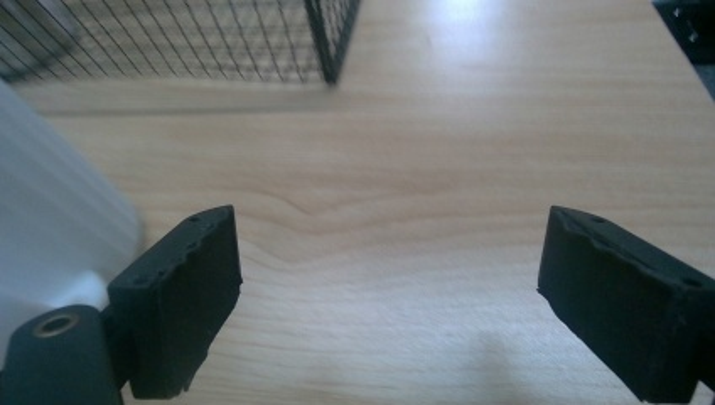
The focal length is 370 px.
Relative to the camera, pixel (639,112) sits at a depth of 0.179 meters.
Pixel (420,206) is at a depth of 0.165 meters.
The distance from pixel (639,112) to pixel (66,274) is 0.261 meters.
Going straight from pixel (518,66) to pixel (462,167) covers 0.083 meters.
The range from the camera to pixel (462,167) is 0.174 meters.
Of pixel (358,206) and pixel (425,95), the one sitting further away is pixel (425,95).
